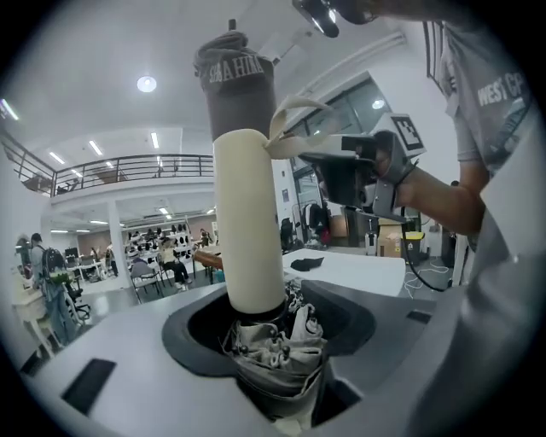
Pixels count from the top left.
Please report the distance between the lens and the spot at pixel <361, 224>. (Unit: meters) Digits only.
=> 3.02
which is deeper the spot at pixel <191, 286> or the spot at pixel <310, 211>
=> spot at pixel <310, 211>
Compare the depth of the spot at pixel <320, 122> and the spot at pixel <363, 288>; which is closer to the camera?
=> spot at pixel <363, 288>
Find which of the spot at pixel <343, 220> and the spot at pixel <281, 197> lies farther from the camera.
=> spot at pixel <281, 197>
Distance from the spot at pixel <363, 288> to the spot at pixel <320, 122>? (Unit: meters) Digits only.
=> 4.72
